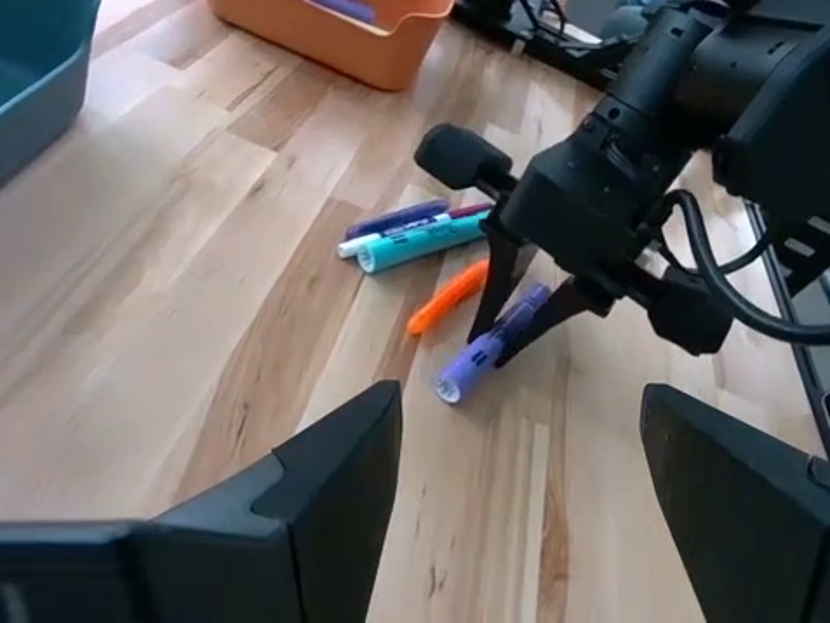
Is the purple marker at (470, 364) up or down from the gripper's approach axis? down
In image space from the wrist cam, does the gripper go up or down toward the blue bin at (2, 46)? up
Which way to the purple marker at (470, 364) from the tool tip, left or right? left
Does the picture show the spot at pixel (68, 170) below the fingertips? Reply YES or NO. NO
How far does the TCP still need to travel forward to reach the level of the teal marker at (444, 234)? 28.1 cm
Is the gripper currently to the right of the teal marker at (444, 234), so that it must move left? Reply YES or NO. YES
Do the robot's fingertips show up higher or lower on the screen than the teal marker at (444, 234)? lower
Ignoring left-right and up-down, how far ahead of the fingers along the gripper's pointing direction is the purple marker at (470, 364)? 19.5 cm
